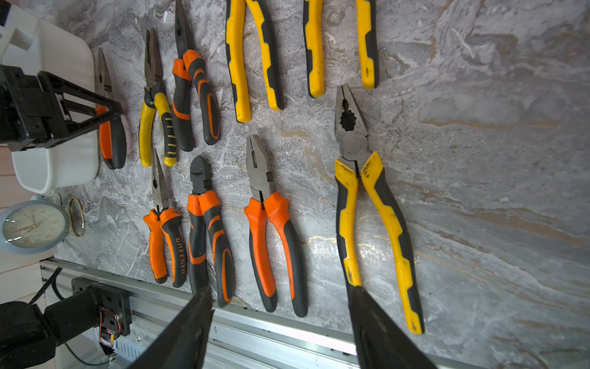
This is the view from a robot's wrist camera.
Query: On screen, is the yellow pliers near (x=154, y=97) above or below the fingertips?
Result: The yellow pliers near (x=154, y=97) appears above the fingertips in the frame.
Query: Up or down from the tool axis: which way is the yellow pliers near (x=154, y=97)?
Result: To aim directly at the yellow pliers near (x=154, y=97), the end effector must shift, in its own frame, up.
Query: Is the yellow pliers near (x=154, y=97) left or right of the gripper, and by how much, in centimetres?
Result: 16.3 centimetres to the left to line up with the yellow pliers near (x=154, y=97).
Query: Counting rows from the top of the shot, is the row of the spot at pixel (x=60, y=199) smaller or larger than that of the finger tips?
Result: The row number is smaller for the spot at pixel (x=60, y=199).
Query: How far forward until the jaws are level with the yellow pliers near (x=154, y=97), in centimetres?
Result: Still 20.9 centimetres.
